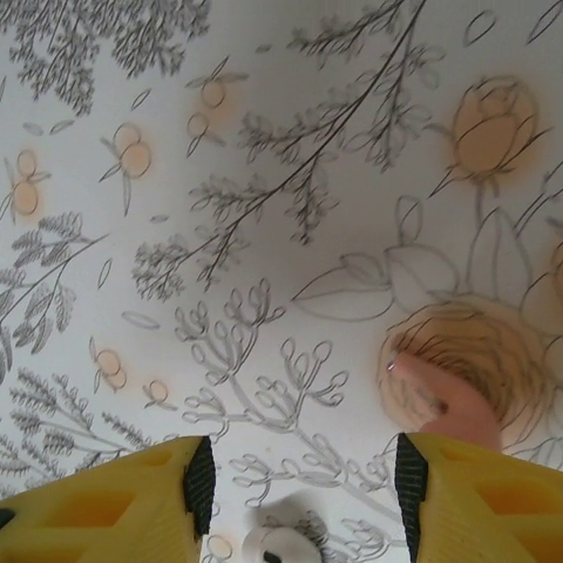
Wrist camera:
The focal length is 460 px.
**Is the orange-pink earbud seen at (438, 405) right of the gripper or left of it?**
Right

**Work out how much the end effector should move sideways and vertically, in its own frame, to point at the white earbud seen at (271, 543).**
Left: 0.9 cm; down: 5.2 cm

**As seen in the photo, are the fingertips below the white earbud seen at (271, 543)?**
No

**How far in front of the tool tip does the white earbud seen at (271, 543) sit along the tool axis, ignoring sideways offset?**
Approx. 1.7 cm

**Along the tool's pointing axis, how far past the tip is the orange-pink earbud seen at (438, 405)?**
Approx. 1.7 cm

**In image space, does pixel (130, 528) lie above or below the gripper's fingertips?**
Below

